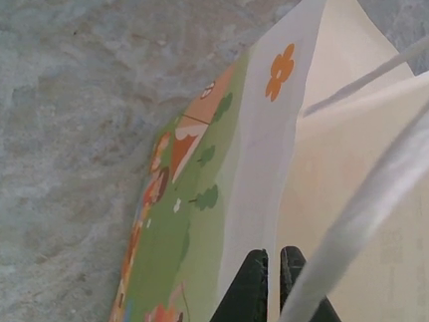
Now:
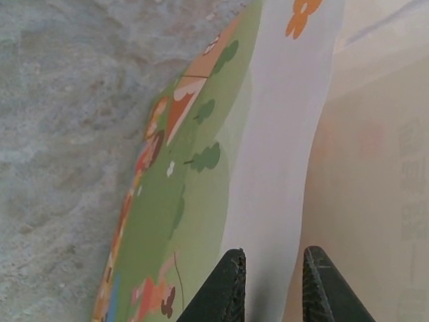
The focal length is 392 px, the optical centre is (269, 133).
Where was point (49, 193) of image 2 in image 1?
[62, 225]
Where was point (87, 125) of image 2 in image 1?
[97, 161]
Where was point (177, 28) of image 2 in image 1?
[180, 68]
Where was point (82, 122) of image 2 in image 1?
[92, 158]
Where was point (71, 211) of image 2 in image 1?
[82, 242]
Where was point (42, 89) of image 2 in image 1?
[56, 129]
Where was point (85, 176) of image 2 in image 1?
[94, 209]
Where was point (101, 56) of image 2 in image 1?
[109, 97]
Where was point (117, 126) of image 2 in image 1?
[125, 161]
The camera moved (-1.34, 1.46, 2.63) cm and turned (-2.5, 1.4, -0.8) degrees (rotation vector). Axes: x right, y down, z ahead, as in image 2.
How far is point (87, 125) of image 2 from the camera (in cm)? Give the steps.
Same point in image 1: (97, 161)
Lens distortion: small
Without the rotation = (97, 161) rotated by (2.5, -1.4, 0.8) degrees = (86, 142)
Shift in y = 142 − 125 = 17 px
Pixels from centre = 142 − 133 = 9 px
Depth = (focal length × move down − pixels from centre × move ahead) ÷ shift = (392 × 1.46 − 9 × 2.63) ÷ 17 = (572.32 − 23.67) ÷ 17 = 548.65 ÷ 17 = 32.3 cm
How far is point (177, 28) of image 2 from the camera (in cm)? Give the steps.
Same point in image 1: (180, 68)
Lens distortion: small
Without the rotation = (180, 68) rotated by (2.5, -1.4, 0.8) degrees = (170, 49)
Shift in y = 49 − 28 = 21 px
Pixels from centre = 49 − 133 = -84 px
Depth = (focal length × move down − pixels from centre × move ahead) ÷ shift = (392 × 1.46 − (-84) × 2.63) ÷ 21 = (572.32 − (-220.92)) ÷ 21 = 793.24 ÷ 21 = 37.8 cm
